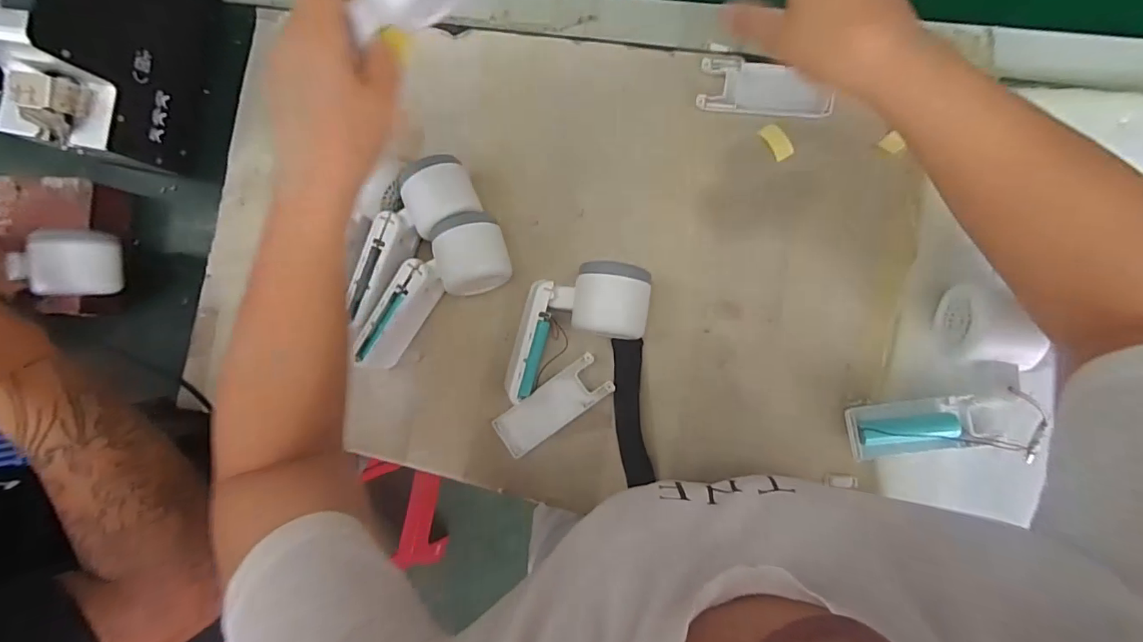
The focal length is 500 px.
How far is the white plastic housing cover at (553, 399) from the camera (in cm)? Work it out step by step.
Edge pixels: (508, 451), (610, 380)
True size ≈ 10.6 cm
Size in pixels = √((610 − 508)² + (451 − 380)²) = 124 px
Depth = focal length × true size ÷ size in pixels = 500 × 10.6 ÷ 124 = 42.7 cm
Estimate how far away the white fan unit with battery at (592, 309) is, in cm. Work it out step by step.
Edge pixels: (512, 352), (651, 279)
True size ≈ 13.0 cm
Size in pixels = √((651 − 512)² + (352 − 279)²) = 157 px
Depth = focal length × true size ÷ size in pixels = 500 × 13.0 ÷ 157 = 41.4 cm
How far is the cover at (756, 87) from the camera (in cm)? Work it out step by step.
Edge pixels: (696, 96), (833, 107)
True size ≈ 11.2 cm
Size in pixels = √((833 − 696)² + (107 − 96)²) = 137 px
Depth = focal length × true size ÷ size in pixels = 500 × 11.2 ÷ 137 = 40.9 cm
